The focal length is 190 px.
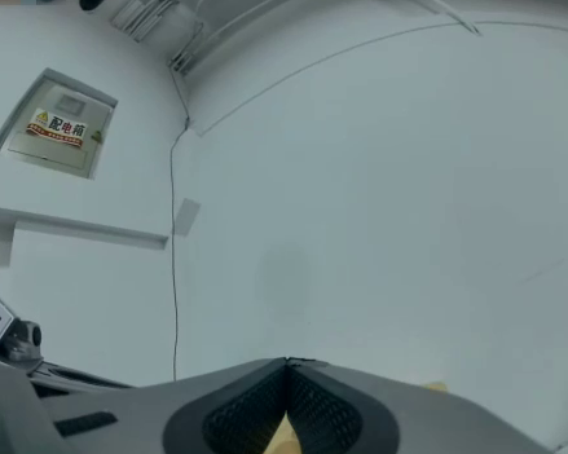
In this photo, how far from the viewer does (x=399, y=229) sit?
1.722 feet

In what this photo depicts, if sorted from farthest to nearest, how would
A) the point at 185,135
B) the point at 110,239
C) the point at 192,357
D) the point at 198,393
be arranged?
the point at 185,135, the point at 192,357, the point at 110,239, the point at 198,393

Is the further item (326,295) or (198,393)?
(326,295)

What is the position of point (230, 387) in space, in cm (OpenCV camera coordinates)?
(-2.3, 6.5, 6.2)

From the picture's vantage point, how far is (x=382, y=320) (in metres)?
0.482

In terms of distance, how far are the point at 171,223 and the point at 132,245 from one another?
0.212 metres

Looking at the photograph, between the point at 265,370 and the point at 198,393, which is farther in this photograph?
the point at 265,370

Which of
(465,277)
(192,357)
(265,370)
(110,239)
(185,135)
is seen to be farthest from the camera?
(185,135)

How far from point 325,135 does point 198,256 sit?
2.505ft

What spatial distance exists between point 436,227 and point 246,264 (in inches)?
25.98

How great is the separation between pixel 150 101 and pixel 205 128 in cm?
40.7

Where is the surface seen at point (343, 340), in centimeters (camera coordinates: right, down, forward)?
(18.5, 34.4, 51.6)

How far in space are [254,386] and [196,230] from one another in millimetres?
969

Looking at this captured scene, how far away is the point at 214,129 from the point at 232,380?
123.8 centimetres

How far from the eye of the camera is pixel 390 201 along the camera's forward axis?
0.556 m

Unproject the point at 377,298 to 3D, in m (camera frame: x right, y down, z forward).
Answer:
(0.273, 0.200, 0.507)

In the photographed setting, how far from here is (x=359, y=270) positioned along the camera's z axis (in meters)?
0.550

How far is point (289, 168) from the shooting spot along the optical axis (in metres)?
0.755

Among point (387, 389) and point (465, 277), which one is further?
point (465, 277)

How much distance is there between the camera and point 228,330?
0.719 meters

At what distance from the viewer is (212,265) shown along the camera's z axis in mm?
832

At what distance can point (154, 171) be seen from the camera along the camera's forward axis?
0.898m

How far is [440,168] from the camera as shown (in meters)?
0.503
